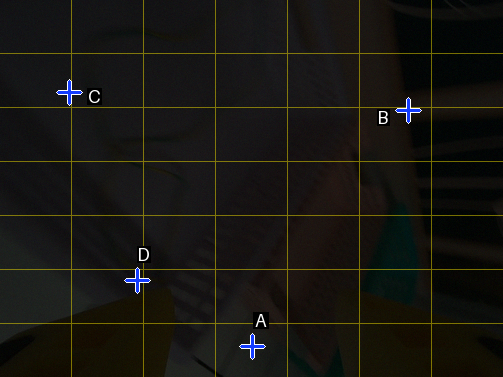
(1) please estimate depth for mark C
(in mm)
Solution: Mark C sits 222 millimetres from the camera.
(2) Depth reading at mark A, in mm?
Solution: Mark A lies at roughly 418 millimetres from the camera.
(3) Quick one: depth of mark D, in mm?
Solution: Measured from the camera, mark D is 279 millimetres away.
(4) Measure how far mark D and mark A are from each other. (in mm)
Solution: The distance of mark D from mark A is about 216 millimetres.
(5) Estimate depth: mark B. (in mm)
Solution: The camera sees mark B at a depth of 476 millimetres.
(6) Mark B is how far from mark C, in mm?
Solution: The Euclidean distance from mark C to mark B measures 456 millimetres.
